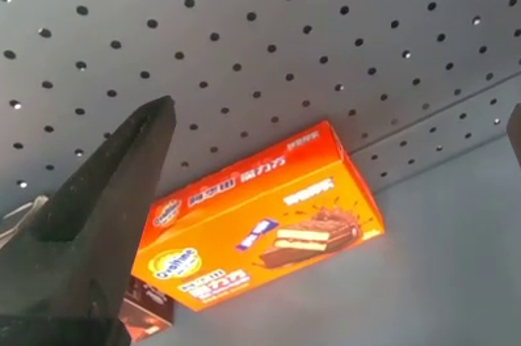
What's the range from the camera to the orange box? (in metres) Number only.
0.288
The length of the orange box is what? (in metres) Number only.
0.174
